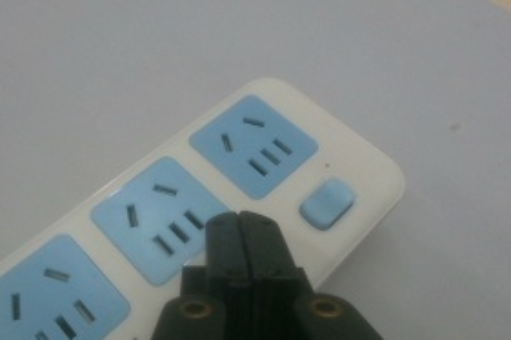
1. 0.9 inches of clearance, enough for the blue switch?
yes
